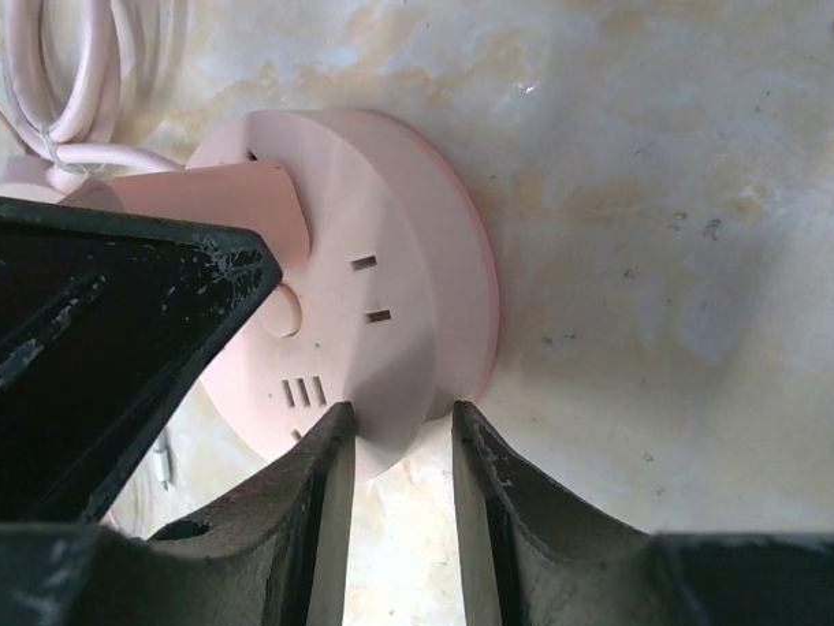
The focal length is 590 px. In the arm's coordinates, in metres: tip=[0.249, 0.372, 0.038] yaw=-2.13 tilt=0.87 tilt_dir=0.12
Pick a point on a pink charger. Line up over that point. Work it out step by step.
Pink charger: pixel (371, 334)
Spot straight below the gripper: (405, 413)
Offset right in the picture ≈ -0.004 m
Offset up in the picture ≈ 0.021 m
Picture right, in the arm's axes = (cos(yaw), sin(yaw)) = (cos(-2.13), sin(-2.13)) = (-0.531, -0.848)
Picture up, in the arm's axes = (-sin(yaw), cos(yaw)) = (0.848, -0.531)
Move = offset right * picture right + offset up * picture up = -0.004 * (-0.531, -0.848) + 0.021 * (0.848, -0.531) = (0.020, -0.008) m
Goal = tip + move = (0.249, 0.372) + (0.020, -0.008) = (0.269, 0.364) m
Distance to move = sqrt(0.020^2 + (-0.008)^2) = 0.022 m
Lined up before the move (within 0.02 m)? 0.022 >= 0.02, so no
